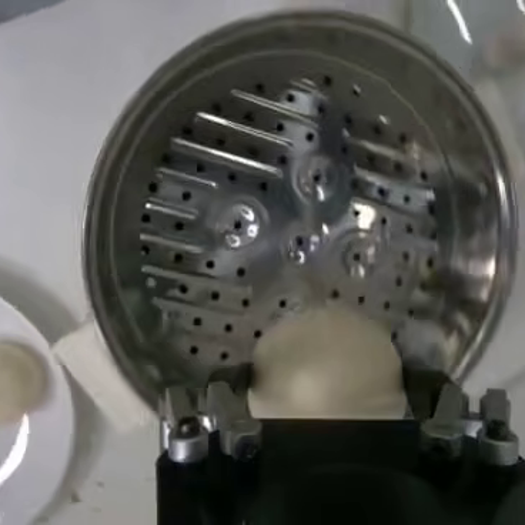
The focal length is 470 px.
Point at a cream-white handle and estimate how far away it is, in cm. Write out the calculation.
Position in the image: (82, 353)
Edge pixels: (71, 333), (135, 429)
Size in pixels = √((135 - 71)² + (429 - 333)²) = 115 px
True size ≈ 7.7 cm
Distance = focal length × true size / size in pixels = 470 × 7.7 / 115 = 31.5 cm
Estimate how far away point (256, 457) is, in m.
0.146
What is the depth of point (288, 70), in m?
0.348
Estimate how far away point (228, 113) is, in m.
0.346
